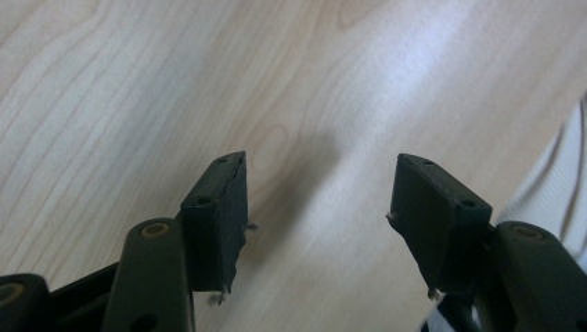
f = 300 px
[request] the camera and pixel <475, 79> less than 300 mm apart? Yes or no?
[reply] yes
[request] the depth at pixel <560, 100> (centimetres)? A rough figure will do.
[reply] 16 cm
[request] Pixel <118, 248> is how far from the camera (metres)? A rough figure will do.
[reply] 0.14 m
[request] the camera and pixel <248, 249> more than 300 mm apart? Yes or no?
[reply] no
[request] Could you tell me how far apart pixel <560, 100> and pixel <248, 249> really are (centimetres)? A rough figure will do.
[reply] 18 cm
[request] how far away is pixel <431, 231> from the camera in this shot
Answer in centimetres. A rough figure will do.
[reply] 8 cm
